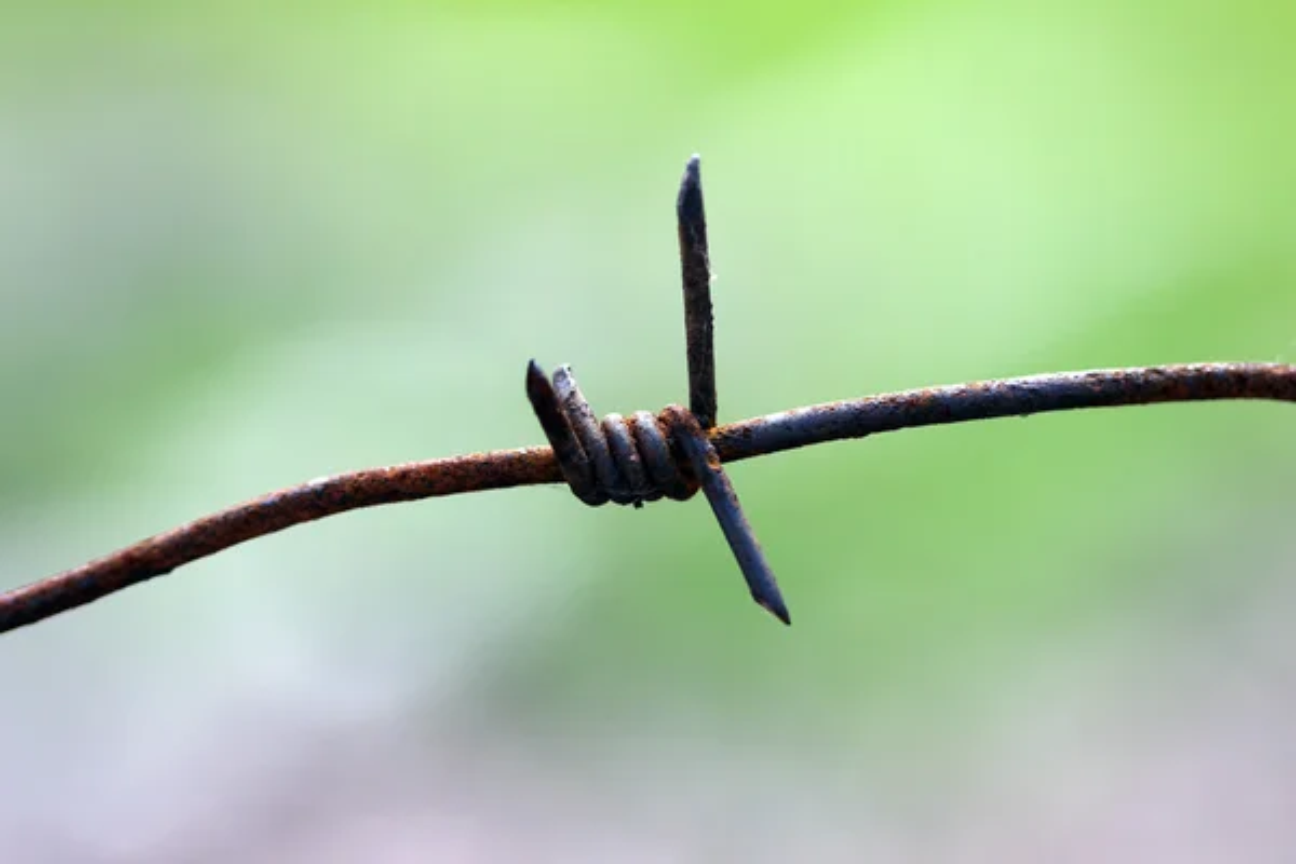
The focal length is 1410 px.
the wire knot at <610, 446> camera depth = 0.084 m
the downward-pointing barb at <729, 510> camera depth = 0.082 m
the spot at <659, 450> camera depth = 0.084 m
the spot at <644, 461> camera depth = 0.085 m
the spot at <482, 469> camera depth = 0.083 m
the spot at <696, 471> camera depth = 0.085 m
